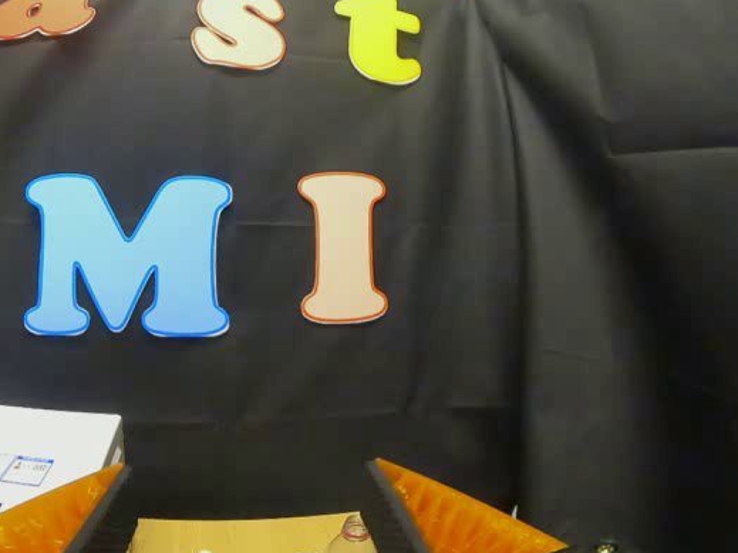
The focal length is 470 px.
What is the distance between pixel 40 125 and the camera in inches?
23.11

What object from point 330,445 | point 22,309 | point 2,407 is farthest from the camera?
point 330,445

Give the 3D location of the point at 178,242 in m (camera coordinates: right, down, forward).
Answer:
(-0.314, -0.066, 0.708)

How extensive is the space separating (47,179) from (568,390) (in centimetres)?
97.9

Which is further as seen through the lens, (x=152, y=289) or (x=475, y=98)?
(x=475, y=98)

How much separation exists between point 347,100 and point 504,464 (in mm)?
912

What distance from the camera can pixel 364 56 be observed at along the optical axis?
86.8cm

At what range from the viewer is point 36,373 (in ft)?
1.946

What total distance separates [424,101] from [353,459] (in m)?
0.850

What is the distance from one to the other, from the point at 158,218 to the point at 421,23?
0.802 metres

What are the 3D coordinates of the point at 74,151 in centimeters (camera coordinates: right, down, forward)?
(-48.0, -24.7, 62.0)

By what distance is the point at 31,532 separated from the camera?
0.073m

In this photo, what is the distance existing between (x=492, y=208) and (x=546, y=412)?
0.456 metres

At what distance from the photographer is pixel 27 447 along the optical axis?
0.365 metres

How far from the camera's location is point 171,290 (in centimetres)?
70.3

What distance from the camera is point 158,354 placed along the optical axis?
69.4cm

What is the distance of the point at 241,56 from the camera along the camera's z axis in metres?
0.757

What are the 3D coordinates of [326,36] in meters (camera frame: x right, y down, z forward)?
(-0.057, -0.571, 0.836)

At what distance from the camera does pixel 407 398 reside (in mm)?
893

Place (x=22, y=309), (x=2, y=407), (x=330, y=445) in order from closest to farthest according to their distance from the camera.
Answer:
(x=2, y=407), (x=22, y=309), (x=330, y=445)

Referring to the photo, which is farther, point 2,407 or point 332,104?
point 332,104

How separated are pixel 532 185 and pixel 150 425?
0.870 metres

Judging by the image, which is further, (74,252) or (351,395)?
(351,395)
